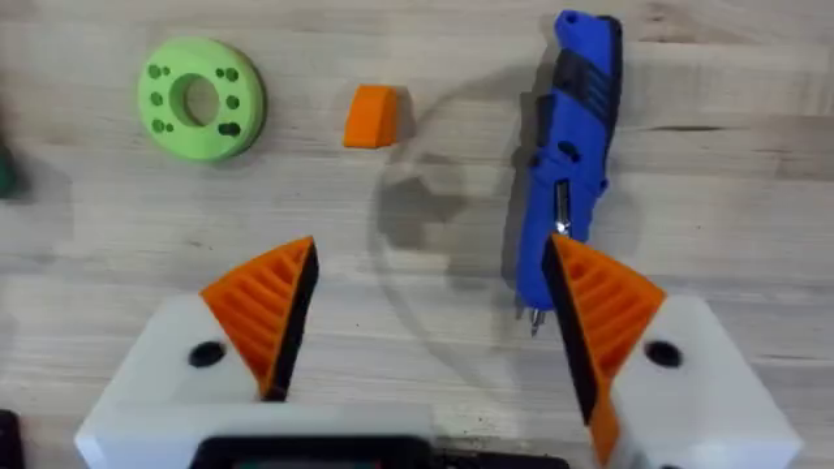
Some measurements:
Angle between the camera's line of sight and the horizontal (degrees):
77
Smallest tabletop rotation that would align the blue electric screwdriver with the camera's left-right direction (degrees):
84
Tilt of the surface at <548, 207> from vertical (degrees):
64
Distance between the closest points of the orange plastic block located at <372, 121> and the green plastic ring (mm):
81
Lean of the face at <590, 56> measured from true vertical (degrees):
82
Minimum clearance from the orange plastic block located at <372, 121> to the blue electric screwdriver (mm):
94
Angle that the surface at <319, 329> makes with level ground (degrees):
0
